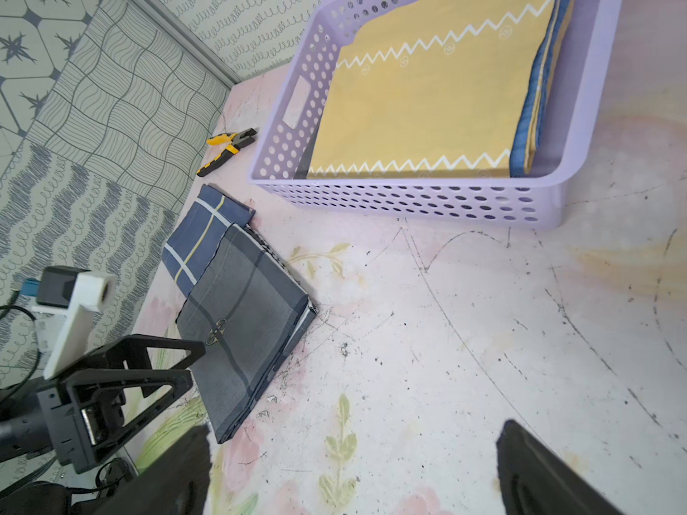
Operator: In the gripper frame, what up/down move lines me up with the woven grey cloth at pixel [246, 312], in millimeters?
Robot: Down: 148 mm
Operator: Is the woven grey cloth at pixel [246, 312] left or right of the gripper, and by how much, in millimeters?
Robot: Left: 142 mm
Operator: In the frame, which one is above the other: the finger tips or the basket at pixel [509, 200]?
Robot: The basket at pixel [509, 200]
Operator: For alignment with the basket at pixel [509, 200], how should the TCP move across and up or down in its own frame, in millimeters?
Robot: Right: 109 mm; up: 32 mm
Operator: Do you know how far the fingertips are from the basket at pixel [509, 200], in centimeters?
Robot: 18.6 cm
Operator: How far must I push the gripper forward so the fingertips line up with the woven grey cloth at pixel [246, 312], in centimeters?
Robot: 28.1 cm
